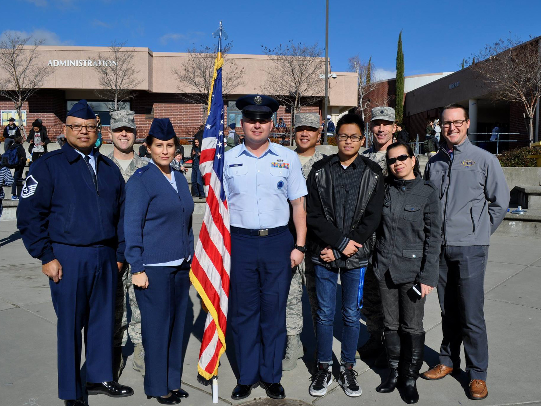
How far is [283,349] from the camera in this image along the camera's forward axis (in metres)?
3.61

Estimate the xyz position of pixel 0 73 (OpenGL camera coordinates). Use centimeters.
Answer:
(-1539, 735, -2607)

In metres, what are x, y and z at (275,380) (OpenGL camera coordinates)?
(0.04, -1.36, -3.52)

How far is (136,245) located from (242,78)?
25.6 meters

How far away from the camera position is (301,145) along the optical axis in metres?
4.35

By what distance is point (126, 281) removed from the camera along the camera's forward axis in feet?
12.6

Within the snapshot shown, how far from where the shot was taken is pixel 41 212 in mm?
2989

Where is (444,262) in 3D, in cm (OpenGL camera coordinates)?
(135, -46, -359)

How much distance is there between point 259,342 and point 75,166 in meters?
1.88

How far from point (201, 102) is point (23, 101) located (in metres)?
9.93

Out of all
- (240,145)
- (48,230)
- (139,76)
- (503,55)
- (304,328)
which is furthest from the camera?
(139,76)

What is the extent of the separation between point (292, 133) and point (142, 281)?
24536 millimetres

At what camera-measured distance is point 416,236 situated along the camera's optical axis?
11.1ft

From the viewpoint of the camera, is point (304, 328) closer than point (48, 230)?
No

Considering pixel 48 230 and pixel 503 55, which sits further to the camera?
pixel 503 55

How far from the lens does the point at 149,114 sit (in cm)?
2817

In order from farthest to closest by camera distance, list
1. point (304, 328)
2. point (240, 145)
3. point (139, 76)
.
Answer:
1. point (139, 76)
2. point (304, 328)
3. point (240, 145)

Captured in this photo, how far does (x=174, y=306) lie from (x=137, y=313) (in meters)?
0.51

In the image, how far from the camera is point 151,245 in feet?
10.5

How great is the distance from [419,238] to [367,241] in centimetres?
38

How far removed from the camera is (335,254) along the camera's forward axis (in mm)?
3446

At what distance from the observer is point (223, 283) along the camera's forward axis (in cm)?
348
